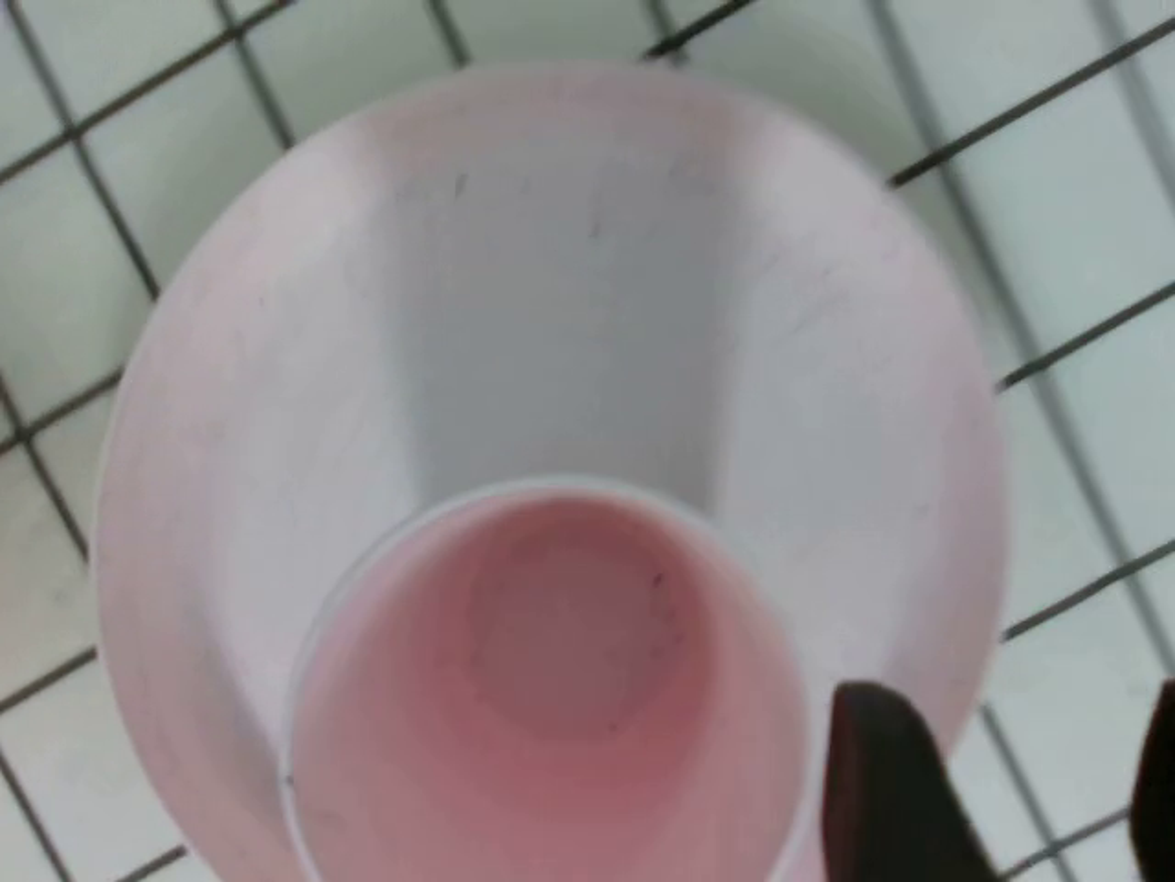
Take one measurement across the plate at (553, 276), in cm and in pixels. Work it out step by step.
Actual size ~ 21.4 cm
Edge pixels: (97, 534), (978, 352)
Size in pixels = sqrt((978 - 97)**2 + (534 - 352)**2) = 900 px
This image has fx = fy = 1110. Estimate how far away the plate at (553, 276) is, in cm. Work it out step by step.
Distance = focal length * actual size / size in pixels = 1110 * 21.4 / 900 = 26.4 cm
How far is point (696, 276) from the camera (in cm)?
26.9
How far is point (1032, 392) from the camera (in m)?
0.267
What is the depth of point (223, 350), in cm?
27.1
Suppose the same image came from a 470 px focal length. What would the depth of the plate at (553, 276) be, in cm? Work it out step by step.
Distance = focal length * actual size / size in pixels = 470 * 21.4 / 900 = 11.2 cm
